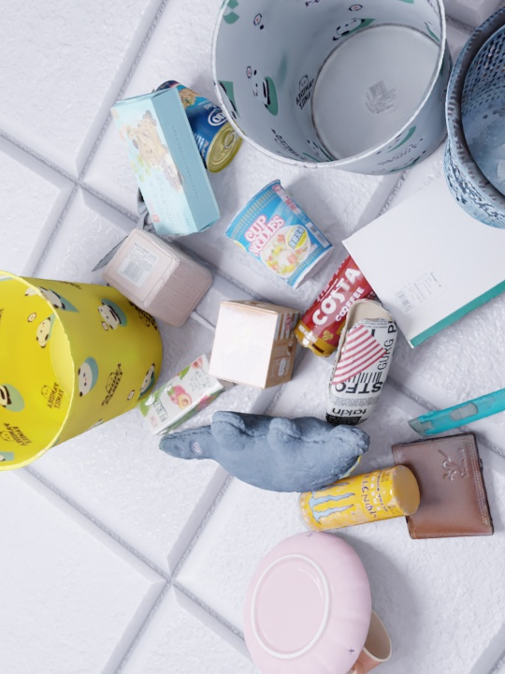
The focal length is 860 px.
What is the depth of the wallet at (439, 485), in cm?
102.1
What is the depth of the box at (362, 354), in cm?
101.6
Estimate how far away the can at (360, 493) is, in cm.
102.6
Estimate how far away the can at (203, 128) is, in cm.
108.8
